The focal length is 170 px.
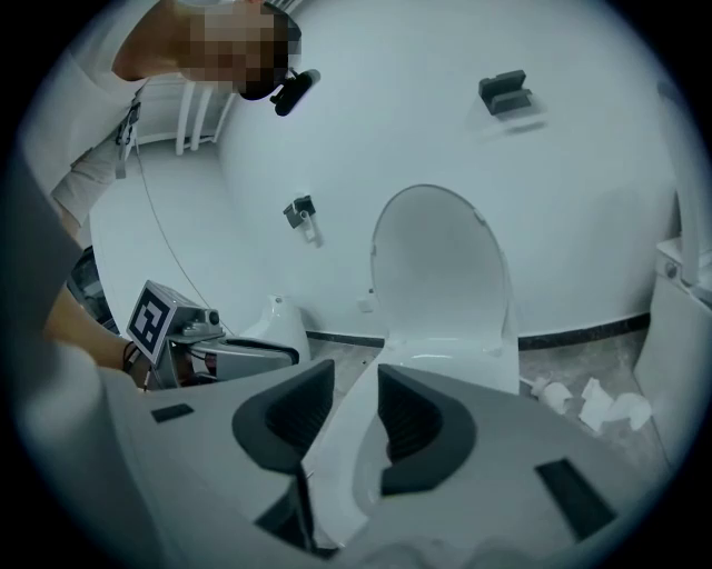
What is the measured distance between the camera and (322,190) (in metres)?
0.86

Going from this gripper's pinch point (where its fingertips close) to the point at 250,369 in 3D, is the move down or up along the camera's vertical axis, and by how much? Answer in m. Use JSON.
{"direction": "down", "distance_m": 0.022}

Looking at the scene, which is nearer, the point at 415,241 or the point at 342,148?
the point at 415,241

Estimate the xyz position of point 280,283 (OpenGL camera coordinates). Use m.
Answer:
(-0.751, -0.033, -1.560)

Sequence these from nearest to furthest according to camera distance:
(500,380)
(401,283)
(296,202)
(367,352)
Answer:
(500,380) < (401,283) < (296,202) < (367,352)

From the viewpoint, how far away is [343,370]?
1.06m

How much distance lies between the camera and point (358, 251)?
0.89 meters

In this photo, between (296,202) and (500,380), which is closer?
(500,380)

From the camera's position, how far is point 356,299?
1.05 meters

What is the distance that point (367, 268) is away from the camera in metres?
0.91

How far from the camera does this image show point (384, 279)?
49.2 centimetres

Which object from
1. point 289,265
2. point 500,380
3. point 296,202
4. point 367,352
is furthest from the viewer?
point 289,265

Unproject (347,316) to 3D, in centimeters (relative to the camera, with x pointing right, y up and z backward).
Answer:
(-6.9, -25.3, -117.3)

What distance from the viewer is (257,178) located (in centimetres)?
113.9

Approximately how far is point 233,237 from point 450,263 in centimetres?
201.5

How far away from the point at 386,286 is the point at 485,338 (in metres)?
0.30

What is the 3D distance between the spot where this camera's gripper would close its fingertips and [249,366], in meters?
0.09

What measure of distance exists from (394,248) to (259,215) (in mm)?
1387

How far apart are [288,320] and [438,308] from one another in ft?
3.54

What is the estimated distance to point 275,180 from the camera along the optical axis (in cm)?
103.4

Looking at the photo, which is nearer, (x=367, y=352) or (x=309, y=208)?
(x=309, y=208)

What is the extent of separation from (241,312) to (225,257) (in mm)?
611

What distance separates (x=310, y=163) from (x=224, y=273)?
4.619ft

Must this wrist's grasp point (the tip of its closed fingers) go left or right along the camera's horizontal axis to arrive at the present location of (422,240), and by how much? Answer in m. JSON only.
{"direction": "right", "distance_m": 0.172}

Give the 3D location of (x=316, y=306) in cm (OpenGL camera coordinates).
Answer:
(-33.8, -21.1, -134.9)

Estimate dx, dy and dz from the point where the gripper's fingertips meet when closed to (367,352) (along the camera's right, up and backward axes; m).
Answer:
(0.080, -0.460, -1.023)

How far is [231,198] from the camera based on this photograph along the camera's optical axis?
152.9 cm
